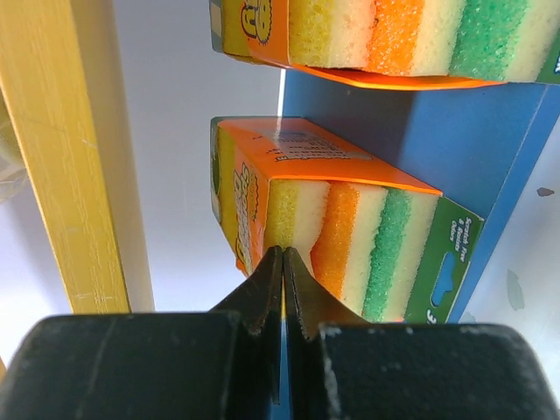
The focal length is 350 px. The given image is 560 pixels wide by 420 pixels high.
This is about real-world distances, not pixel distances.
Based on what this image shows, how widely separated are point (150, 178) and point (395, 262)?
28.0 cm

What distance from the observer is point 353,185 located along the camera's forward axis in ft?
0.462

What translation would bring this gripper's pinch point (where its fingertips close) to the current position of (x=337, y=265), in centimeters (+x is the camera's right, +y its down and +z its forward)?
(2.4, 0.4, 0.3)

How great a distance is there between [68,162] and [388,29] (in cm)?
8.6

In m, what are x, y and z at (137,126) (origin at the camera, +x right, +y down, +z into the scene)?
(-0.142, -0.085, 0.325)

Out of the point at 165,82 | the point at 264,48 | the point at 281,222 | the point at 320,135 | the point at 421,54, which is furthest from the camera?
the point at 165,82

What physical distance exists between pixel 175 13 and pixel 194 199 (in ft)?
0.588

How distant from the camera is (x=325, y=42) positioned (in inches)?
3.76

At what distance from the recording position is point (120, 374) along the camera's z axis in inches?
1.20

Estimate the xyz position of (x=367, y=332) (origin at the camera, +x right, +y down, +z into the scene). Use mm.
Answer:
(8, 11, 33)

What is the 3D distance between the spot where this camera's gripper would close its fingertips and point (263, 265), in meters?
0.029

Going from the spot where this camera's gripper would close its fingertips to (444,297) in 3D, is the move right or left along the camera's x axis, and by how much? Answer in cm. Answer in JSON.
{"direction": "right", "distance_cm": 6.9}

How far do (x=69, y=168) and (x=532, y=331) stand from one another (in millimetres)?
154

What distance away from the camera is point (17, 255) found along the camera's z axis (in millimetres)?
359

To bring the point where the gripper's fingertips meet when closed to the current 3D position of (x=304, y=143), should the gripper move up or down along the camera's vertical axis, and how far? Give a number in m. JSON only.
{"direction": "up", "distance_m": 0.057}

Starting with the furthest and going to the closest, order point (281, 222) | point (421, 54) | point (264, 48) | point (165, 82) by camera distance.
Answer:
1. point (165, 82)
2. point (281, 222)
3. point (264, 48)
4. point (421, 54)

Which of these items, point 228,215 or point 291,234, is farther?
point 228,215

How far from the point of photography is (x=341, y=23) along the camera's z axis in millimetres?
95

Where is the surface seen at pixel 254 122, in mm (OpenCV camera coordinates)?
(-22, -63, 235)

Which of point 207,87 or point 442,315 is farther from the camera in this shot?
point 207,87

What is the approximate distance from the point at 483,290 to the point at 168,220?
0.324 meters

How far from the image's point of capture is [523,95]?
0.106m

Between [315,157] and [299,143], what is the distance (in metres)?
0.028

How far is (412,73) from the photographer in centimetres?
9.8

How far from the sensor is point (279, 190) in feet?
0.453

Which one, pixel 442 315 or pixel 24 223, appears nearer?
pixel 442 315

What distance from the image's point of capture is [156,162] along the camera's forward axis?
34.7cm
